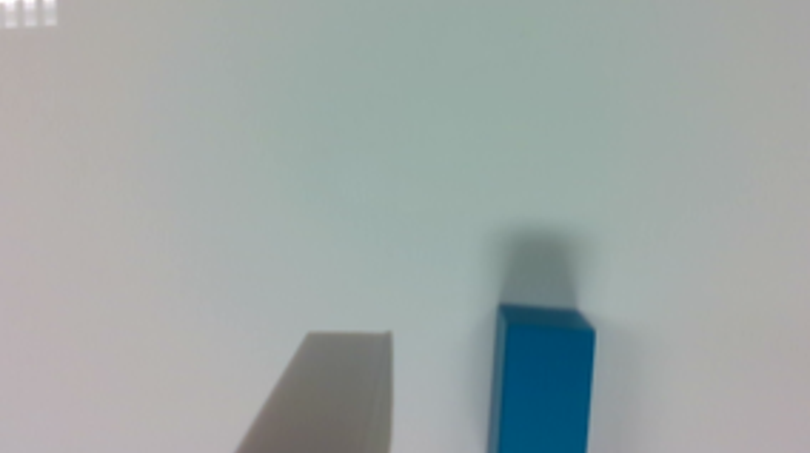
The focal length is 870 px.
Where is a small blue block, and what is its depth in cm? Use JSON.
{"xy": [546, 346], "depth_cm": 28.5}
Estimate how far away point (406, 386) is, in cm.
31.2
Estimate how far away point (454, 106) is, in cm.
30.8
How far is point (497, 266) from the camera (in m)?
0.310
